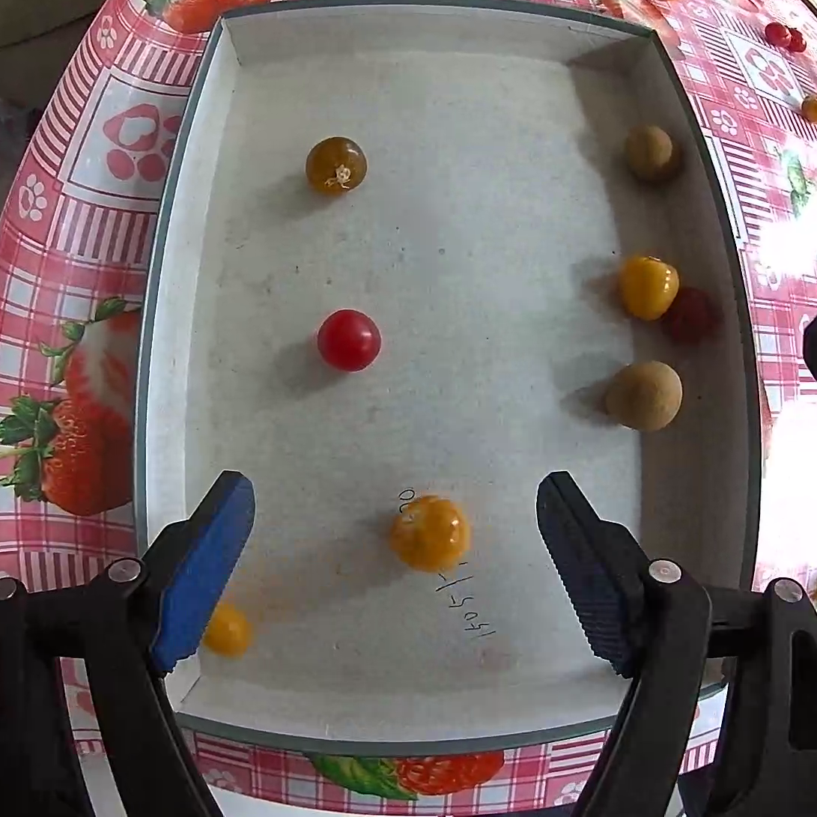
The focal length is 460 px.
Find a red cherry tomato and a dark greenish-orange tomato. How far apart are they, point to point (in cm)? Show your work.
Red cherry tomato: pixel (347, 340), depth ≈ 14.7 cm
Dark greenish-orange tomato: pixel (336, 164), depth ≈ 15.7 cm
Gap in the image plane ≈ 6.5 cm
Depth gap = 15.7 - 14.7 = 1.0 cm
Straight-line distance = sqrt(gap in the image plane^2 + depth gap^2) = sqrt(6.5^2 + 1.0^2) = 6.6 cm
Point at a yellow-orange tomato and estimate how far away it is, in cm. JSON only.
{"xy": [647, 287], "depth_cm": 14.8}
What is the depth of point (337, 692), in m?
0.140
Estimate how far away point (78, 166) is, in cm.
15.5
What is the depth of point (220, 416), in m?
0.161
